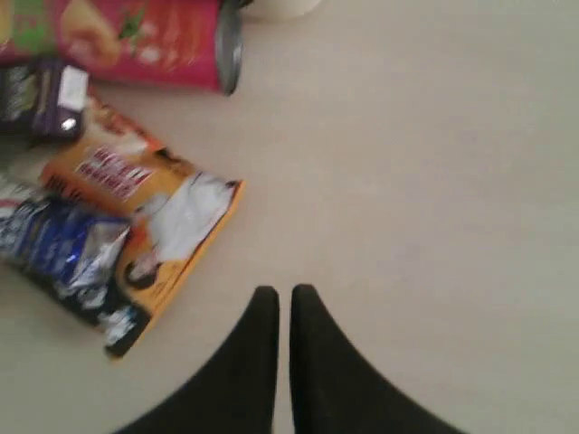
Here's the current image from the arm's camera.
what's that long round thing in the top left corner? it looks like a pink can with a dark rim at its end.
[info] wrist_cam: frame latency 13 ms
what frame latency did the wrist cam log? the wrist cam logged a frame latency of 13 ms.
How far is the surface at (407, 333) from where the picture was taken, in cm? 30.5
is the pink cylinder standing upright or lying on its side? lying on its side
Depth reading at the surface at (437, 311), in cm? 30.4
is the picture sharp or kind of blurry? kind of blurry
I'd like the distance from the camera to the bag at (155, 225). Use cm. 28.9
whats closer to the camera the surface at (277, 199) or the surface at (23, 119) surface at (23, 119)
